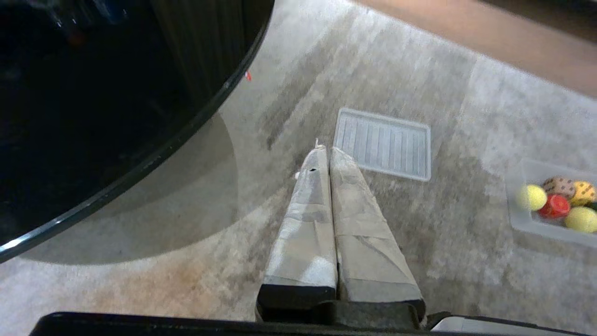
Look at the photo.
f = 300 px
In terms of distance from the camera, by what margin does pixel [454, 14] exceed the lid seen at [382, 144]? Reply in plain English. 307 millimeters farther.
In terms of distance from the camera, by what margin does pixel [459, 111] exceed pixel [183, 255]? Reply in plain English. 252 millimeters farther.
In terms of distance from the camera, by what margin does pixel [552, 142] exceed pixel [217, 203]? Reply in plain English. 168 millimeters farther.
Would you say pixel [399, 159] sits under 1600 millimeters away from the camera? Yes
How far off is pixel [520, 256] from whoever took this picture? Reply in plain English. It's roughly 735 millimeters from the lens.
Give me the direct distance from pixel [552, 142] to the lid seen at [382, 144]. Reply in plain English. approx 538 millimeters
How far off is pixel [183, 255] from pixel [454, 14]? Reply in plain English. Looks like 1272 millimeters.
